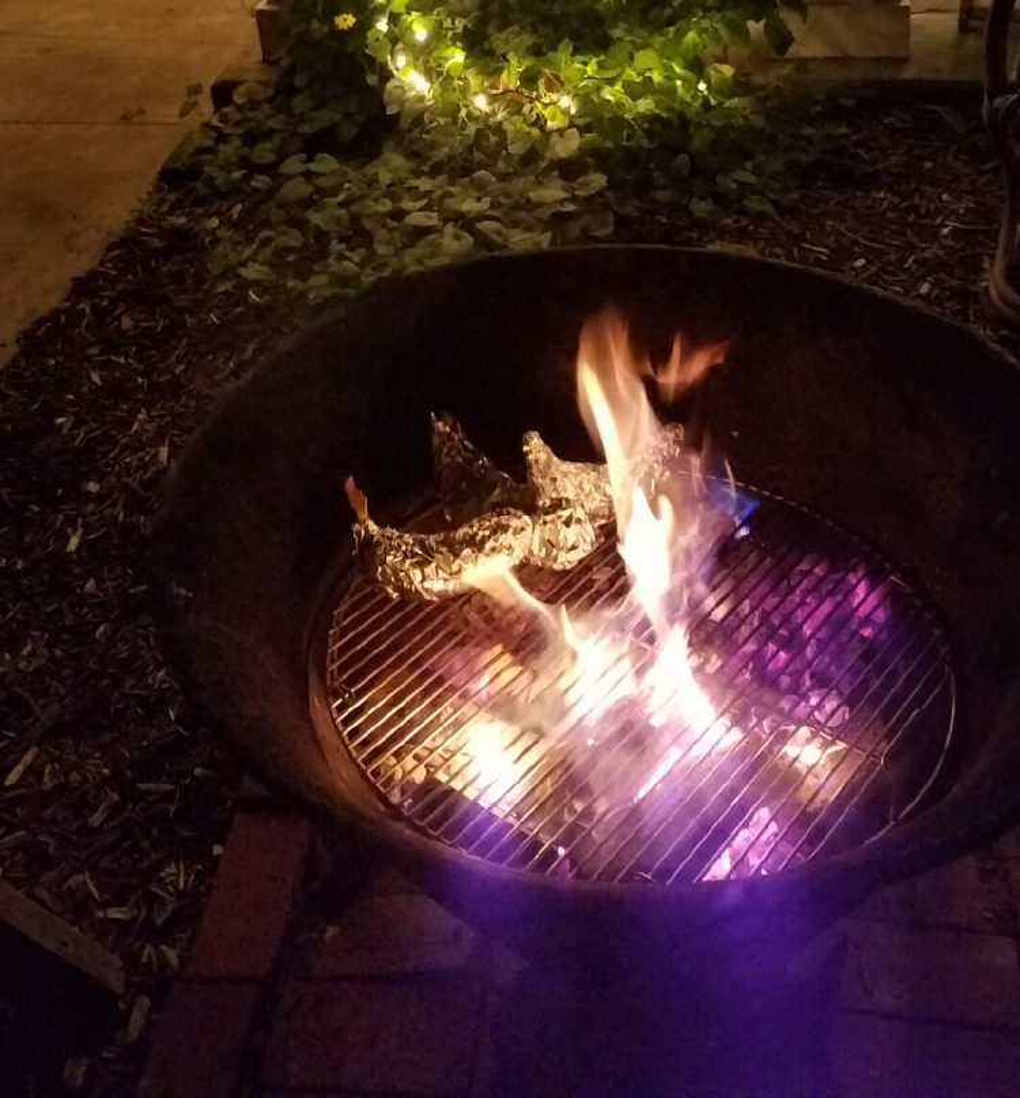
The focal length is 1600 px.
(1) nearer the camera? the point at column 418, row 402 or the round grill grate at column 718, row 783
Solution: the round grill grate at column 718, row 783
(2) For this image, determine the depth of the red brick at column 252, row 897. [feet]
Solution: 3.9 feet
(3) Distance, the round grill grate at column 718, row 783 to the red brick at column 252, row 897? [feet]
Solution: 1.2 feet
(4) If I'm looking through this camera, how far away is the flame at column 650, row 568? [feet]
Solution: 4.0 feet
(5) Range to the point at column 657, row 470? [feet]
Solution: 4.1 feet
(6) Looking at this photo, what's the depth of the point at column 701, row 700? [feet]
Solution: 3.7 feet
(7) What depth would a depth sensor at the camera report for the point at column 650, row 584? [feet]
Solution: 4.0 feet
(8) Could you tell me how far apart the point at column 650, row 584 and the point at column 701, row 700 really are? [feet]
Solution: 0.4 feet
